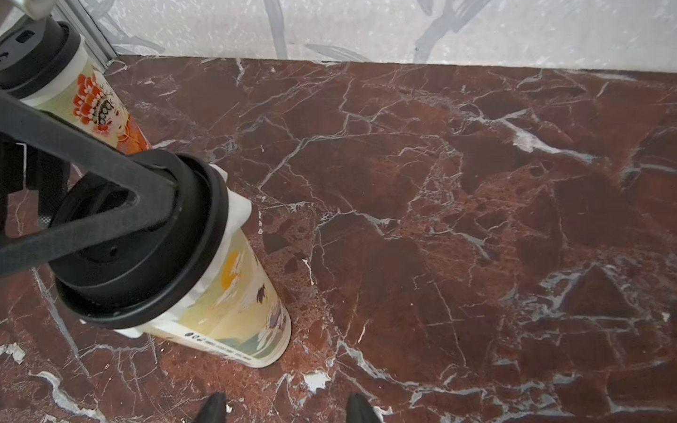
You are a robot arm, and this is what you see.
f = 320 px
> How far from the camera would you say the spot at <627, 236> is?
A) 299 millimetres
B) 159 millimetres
A)
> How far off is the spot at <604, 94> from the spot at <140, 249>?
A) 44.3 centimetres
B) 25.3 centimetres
A)
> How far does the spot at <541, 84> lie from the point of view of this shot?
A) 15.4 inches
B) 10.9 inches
A)
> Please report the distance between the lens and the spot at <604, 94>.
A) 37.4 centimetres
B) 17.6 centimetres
A)
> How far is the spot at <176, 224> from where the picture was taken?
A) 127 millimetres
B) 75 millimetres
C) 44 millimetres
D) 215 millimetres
A)
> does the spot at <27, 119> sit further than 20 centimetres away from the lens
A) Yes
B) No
B)
